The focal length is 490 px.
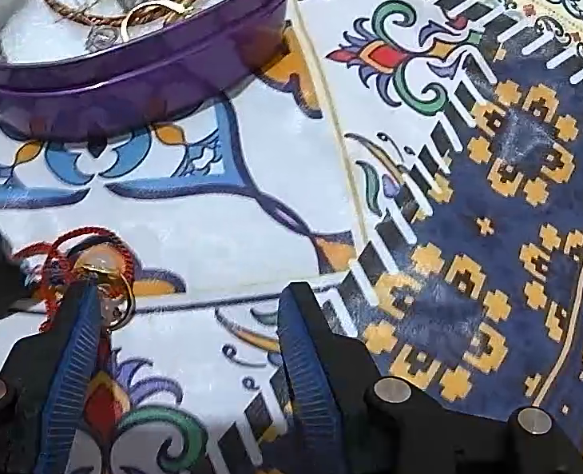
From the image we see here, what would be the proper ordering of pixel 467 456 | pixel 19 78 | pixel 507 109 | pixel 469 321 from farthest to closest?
1. pixel 507 109
2. pixel 469 321
3. pixel 19 78
4. pixel 467 456

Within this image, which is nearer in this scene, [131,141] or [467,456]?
[467,456]

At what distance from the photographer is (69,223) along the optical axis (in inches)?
4.84

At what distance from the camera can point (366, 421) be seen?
0.262 feet

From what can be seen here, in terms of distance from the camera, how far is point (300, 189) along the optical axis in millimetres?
138

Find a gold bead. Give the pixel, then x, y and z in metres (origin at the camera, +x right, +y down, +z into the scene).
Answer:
(90, 259), at (-0.052, 0.007, 0.121)

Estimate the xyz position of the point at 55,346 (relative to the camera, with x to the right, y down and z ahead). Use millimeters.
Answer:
(-45, 23, 87)

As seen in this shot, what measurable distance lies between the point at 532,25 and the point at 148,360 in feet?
0.534

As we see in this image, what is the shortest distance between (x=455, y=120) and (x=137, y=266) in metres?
0.108

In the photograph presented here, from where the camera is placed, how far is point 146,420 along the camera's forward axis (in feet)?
0.360

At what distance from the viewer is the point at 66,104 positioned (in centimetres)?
11.8

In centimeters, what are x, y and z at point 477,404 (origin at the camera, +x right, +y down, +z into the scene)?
(5.1, 4.5, 12.0)

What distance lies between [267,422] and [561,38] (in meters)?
0.154

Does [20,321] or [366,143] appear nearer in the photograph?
[20,321]

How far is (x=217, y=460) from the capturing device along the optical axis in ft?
0.355

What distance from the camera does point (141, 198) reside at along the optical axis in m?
0.129

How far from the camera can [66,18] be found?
12.7 centimetres

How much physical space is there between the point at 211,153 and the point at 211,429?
0.247ft
